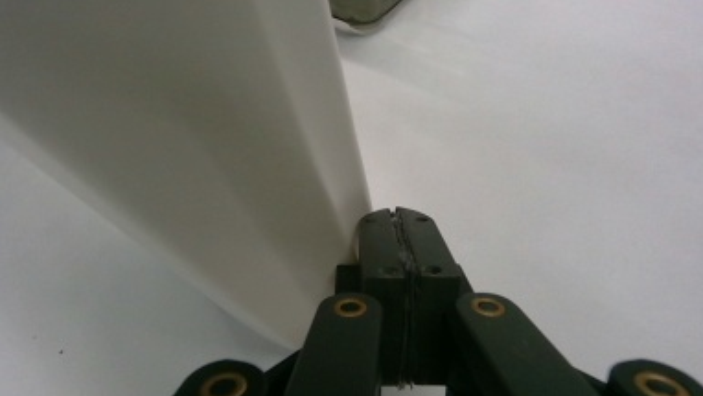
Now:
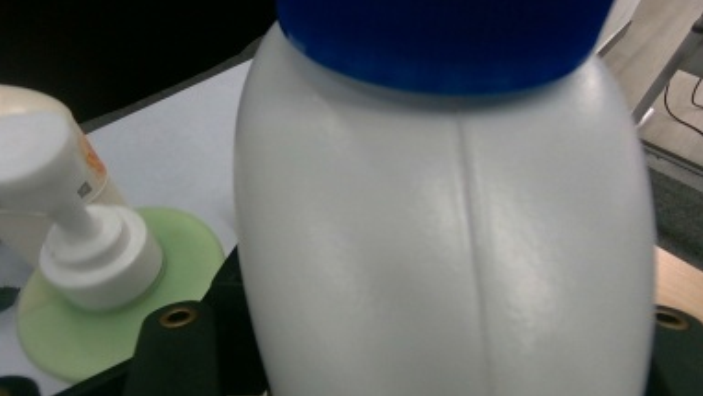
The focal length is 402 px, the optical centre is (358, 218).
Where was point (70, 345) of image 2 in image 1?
out of view
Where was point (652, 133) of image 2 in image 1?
out of view
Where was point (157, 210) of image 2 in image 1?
out of view
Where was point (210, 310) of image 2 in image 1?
on the gripper
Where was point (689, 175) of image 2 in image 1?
out of view
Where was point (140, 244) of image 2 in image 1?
out of view
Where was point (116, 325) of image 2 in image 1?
out of view
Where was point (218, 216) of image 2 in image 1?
out of view
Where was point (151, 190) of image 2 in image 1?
out of view
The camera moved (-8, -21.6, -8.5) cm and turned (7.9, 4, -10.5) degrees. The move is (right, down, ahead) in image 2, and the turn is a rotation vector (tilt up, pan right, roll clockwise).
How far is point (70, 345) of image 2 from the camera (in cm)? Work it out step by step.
Match in image 1: out of view, so can't triangulate
Depth by eye ≈ 14.2 cm
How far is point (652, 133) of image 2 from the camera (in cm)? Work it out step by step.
Match in image 1: out of view, so can't triangulate
Depth by eye ≈ 149.9 cm
